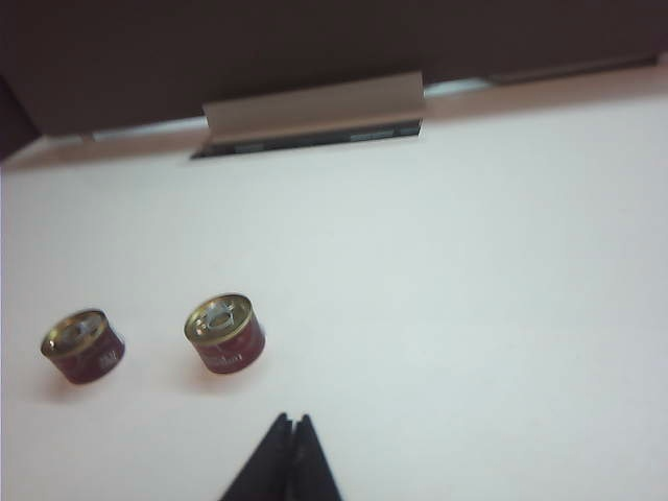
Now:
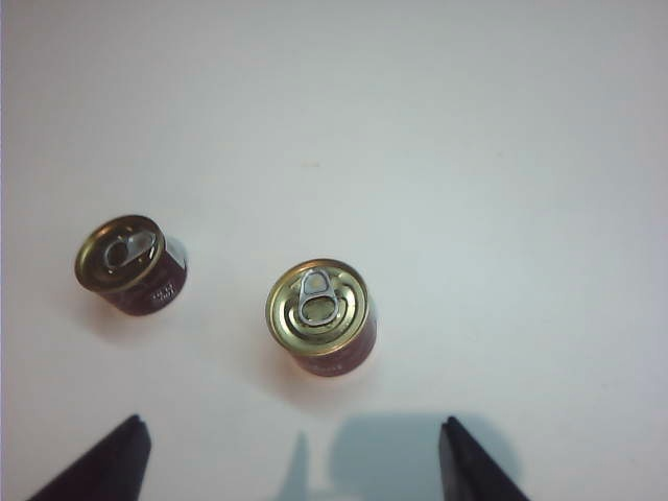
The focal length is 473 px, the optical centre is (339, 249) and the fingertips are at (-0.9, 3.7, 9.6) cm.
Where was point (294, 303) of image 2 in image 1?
[204, 321]
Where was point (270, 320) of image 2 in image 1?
[189, 333]
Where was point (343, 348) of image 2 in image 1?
[237, 334]
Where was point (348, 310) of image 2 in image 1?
[238, 317]
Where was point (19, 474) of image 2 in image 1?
out of view
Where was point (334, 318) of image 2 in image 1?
[230, 323]
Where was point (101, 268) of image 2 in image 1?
[61, 343]
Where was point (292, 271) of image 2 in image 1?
[202, 307]
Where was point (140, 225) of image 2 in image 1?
[89, 314]
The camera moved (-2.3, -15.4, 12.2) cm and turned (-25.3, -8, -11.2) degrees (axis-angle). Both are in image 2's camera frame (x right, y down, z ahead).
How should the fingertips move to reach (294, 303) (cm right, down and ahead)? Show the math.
Match in image 1: (204, 321)
Lens distortion: small
Without the rotation = (204, 321) rotated by (25.3, 8, 11.2) degrees = (279, 88)
Parallax in y = 88 - 303 = -215 px
Pixels from centre = 88 - 249 = -161 px
Depth = (focal length * move down - pixels from centre * move ahead) / parallax = (473 * (-15.4) - (-161) * 12.2) / (-215) = (-7284.2 - (-1964.2)) / (-215) = -5320 / (-215) = 24.7 cm
Right of the camera = (x - centre x) * depth / focal length = (294 - 339) * 24.7 / 473 = -2.3 cm
Down from the camera = (y - centre y) * depth / focal length = (303 - 249) * 24.7 / 473 = 2.8 cm
From the fingertips = (right, down, depth) - fingertips = (-2.3, 2.8, 24.7) - (-0.9, 3.7, 9.6) = (-1.4, -0.9, 15.1) cm
Would the fingertips close on that exact spot? no
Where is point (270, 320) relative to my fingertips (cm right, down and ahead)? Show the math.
Match in image 1: (189, 333)
Lens distortion: small
Without the rotation = (189, 333) rotated by (25.3, 8, 11.2) degrees = (263, 97)
Parallax in y = 97 - 320 = -223 px
Pixels from centre = 97 - 249 = -152 px
Depth = (focal length * move down - pixels from centre * move ahead) / parallax = (473 * (-15.4) - (-152) * 12.2) / (-223) = (-7284.2 - (-1854.4)) / (-223) = -5429.8 / (-223) = 24.3 cm
Right of the camera = (x - centre x) * depth / focal length = (270 - 339) * 24.3 / 473 = -3.5 cm
Down from the camera = (y - centre y) * depth / focal length = (320 - 249) * 24.3 / 473 = 3.6 cm
From the fingertips = (right, down, depth) - fingertips = (-3.5, 3.6, 24.3) - (-0.9, 3.7, 9.6) = (-2.6, -0.1, 14.7) cm
Would the fingertips close on that exact spot? no
